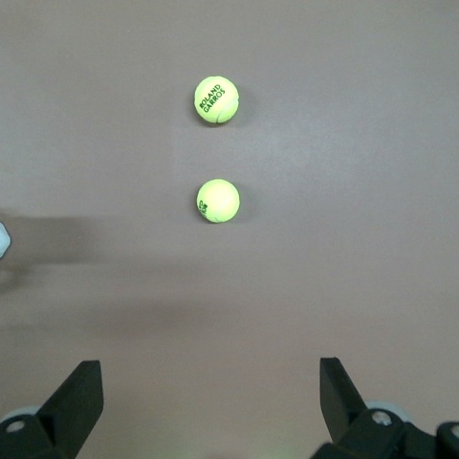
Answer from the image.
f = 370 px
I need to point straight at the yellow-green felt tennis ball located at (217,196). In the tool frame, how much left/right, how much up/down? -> 1.2 cm to the left and 6.5 cm up.
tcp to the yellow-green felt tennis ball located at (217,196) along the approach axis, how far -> Roughly 40.7 cm.
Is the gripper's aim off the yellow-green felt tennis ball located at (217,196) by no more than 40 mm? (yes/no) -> No.
